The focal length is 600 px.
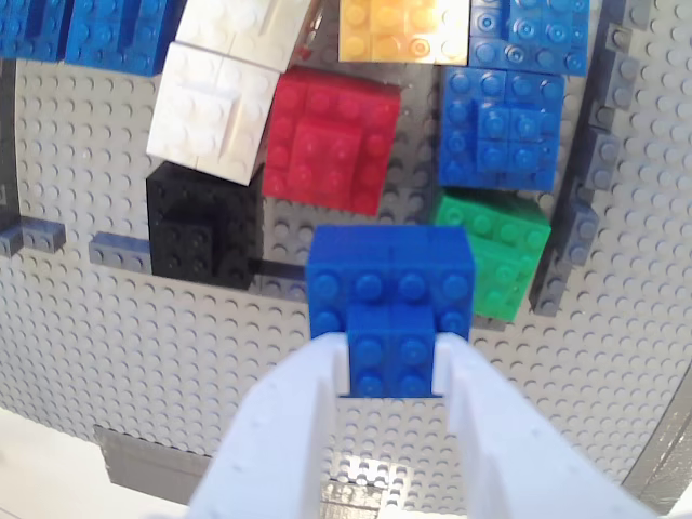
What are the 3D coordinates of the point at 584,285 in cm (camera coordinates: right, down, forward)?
(7.1, 1.7, 19.3)

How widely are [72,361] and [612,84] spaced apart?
0.236 m

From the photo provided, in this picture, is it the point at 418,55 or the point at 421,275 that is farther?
the point at 418,55

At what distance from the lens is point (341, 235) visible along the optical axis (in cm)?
12.9

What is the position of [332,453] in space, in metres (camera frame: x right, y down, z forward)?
(-0.019, 0.090, 0.231)

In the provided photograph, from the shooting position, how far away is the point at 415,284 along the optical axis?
11.5 cm

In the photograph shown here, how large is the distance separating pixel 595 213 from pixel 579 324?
0.053 m

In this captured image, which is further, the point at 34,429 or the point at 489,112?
the point at 34,429

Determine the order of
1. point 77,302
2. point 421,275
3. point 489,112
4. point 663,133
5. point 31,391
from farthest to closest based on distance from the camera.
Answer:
point 31,391 > point 77,302 > point 663,133 > point 489,112 > point 421,275

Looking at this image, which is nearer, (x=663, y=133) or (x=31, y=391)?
(x=663, y=133)

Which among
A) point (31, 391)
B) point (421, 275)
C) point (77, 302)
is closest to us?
point (421, 275)

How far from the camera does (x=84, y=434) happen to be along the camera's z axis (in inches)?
9.61

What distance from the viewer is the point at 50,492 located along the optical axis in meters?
0.283

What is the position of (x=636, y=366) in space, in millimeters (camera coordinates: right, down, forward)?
(100, 50, 205)

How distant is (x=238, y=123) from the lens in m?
0.152

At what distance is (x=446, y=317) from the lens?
0.118m

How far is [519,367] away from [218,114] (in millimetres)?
138

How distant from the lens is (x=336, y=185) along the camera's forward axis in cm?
15.2

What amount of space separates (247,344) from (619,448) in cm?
16.5

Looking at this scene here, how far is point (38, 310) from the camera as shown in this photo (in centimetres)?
21.2

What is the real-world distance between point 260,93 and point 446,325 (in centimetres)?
7.7

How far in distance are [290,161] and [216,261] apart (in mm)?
39

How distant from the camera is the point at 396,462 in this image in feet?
0.767
